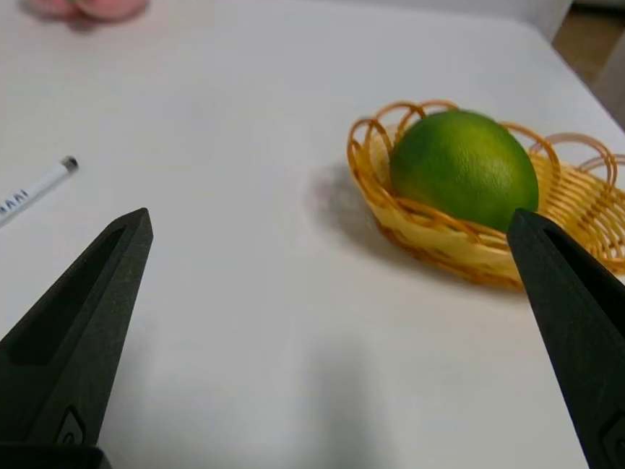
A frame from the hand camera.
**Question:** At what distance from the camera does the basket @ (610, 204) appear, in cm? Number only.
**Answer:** 25.7

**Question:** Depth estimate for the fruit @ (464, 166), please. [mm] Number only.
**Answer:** 238

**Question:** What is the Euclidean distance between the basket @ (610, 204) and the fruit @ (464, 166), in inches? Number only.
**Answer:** 3.4

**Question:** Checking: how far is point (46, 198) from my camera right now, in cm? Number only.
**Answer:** 29.0

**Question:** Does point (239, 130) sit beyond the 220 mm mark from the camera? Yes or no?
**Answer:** Yes.

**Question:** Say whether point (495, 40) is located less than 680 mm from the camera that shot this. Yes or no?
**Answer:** Yes.

